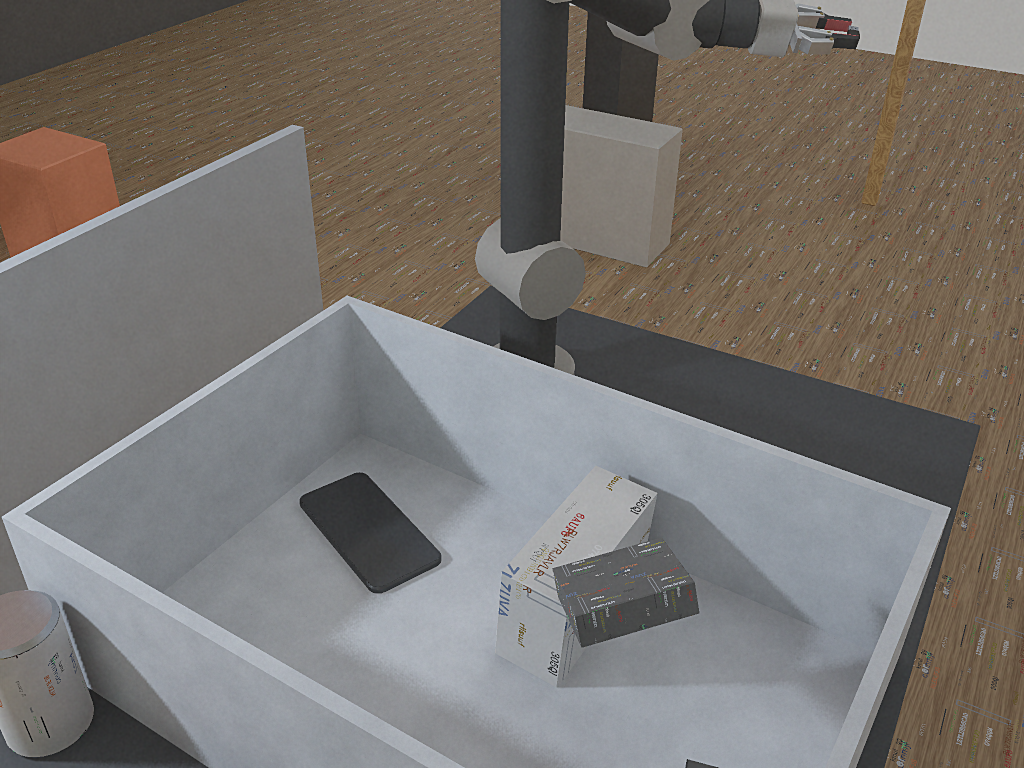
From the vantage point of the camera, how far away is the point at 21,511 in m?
0.753

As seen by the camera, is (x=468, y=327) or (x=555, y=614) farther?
(x=468, y=327)

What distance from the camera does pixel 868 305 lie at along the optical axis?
265.8 centimetres

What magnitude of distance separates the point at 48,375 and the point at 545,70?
67.7 cm

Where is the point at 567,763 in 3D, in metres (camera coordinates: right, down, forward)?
(0.043, 0.293, 0.771)

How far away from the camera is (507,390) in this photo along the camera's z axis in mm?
953

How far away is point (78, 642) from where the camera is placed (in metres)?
0.789

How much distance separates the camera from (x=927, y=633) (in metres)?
1.728

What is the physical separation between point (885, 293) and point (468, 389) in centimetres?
204.4

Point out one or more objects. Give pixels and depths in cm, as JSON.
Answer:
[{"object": "can", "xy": [39, 677], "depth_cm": 72.8}]

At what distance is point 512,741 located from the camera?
2.582 feet

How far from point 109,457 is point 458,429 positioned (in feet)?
1.127

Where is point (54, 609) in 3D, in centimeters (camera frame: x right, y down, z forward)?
(-33.8, 16.7, 73.8)

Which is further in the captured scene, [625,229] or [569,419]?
[625,229]

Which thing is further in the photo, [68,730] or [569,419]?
[569,419]

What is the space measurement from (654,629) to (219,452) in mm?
425

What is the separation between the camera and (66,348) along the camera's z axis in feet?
3.863

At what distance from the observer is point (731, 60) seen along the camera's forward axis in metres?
4.429
